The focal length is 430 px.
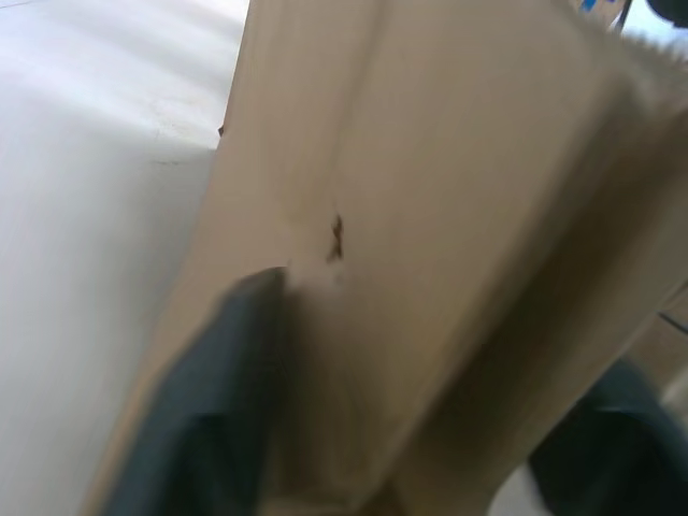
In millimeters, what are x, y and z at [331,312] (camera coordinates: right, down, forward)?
(-2, 10, 77)

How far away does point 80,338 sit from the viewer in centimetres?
12.9

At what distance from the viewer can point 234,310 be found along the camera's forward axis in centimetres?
7.2

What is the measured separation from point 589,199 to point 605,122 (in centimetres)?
1.0

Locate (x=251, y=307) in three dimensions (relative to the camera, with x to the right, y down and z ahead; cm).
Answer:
(-1.6, 0.9, 7.2)

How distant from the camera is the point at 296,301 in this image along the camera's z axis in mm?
86

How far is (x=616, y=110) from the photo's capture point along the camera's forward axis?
54 mm

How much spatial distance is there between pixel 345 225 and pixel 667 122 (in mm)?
51

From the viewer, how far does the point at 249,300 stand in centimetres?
7.4

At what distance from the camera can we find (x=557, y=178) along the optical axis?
60mm

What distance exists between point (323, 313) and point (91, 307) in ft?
0.323

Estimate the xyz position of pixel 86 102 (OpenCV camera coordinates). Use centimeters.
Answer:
(-14.0, -8.4, 22.9)

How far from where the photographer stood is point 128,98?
0.803ft

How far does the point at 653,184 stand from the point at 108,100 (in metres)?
0.263

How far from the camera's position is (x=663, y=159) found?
0.054 metres

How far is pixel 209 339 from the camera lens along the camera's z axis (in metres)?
0.066
